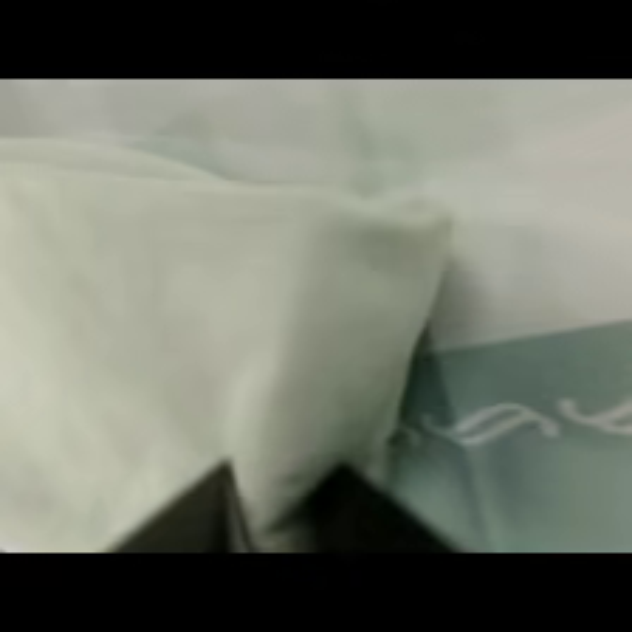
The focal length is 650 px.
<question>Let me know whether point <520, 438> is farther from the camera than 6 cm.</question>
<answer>yes</answer>
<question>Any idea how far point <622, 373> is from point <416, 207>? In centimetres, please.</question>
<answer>Around 5.5 cm, point to point.</answer>
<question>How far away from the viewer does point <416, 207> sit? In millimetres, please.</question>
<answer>About 144 mm from the camera.</answer>
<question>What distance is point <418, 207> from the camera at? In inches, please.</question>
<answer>That's 5.6 in.</answer>
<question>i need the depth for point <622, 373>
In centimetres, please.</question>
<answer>13.4 cm.</answer>
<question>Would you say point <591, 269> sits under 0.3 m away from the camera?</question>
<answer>yes</answer>
